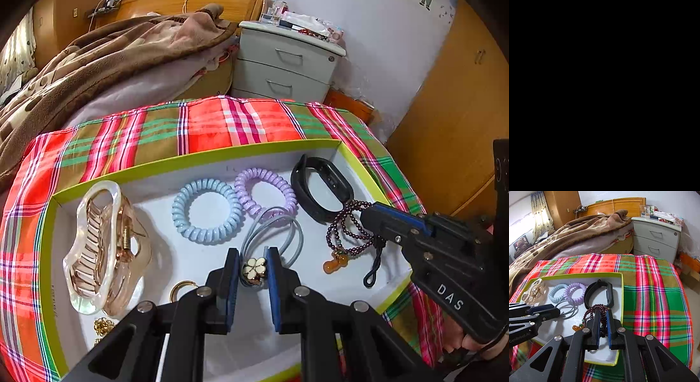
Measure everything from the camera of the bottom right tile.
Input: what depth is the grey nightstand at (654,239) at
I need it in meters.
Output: The camera is 0.550 m from the grey nightstand at (654,239).
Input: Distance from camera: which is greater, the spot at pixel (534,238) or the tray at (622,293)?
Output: Looks like the spot at pixel (534,238).
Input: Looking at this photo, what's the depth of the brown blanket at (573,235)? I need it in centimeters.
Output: 50.3 cm, roughly.
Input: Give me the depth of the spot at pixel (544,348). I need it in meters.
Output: The camera is 0.045 m from the spot at pixel (544,348).
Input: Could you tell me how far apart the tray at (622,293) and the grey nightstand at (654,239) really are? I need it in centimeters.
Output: Around 66.4 cm, point to point.
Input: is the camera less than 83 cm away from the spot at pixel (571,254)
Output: yes
